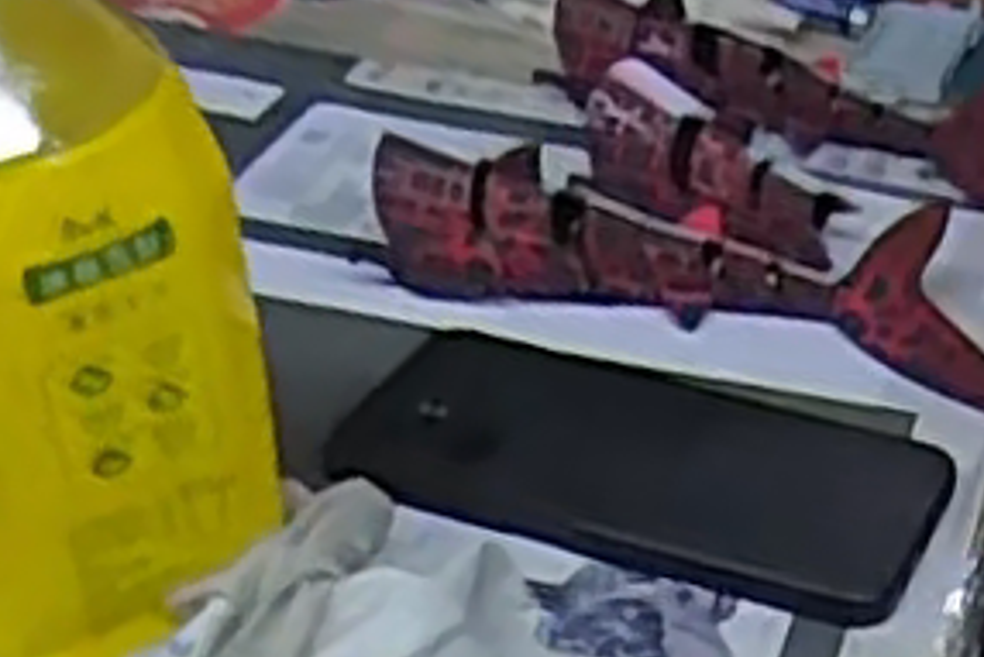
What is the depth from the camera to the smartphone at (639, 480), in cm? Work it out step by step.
Edge pixels: (366, 393), (929, 547)
Real size parallel to the image plane ~ 16.4 cm
Size in the image = sqrt((929 - 366)**2 + (547 - 393)**2) = 584 px
Focal length ~ 2030 px
Depth = focal length * real size / size in the image = 2030 * 16.4 / 584 = 57.0 cm
